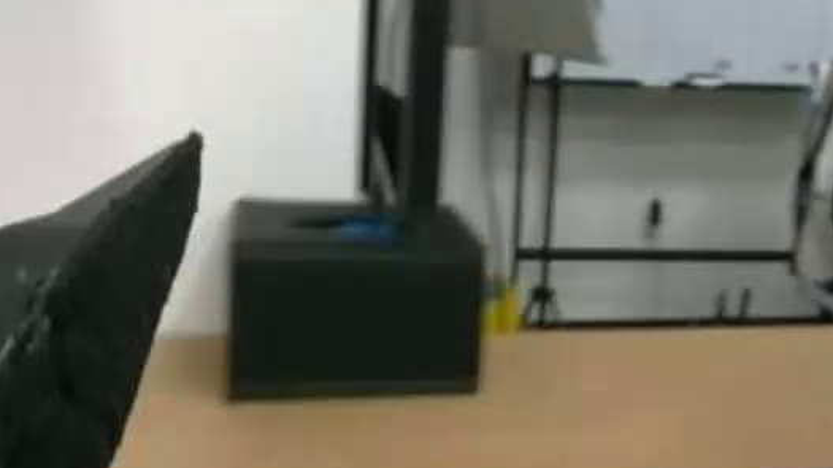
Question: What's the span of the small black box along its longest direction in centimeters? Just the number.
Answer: 19.6

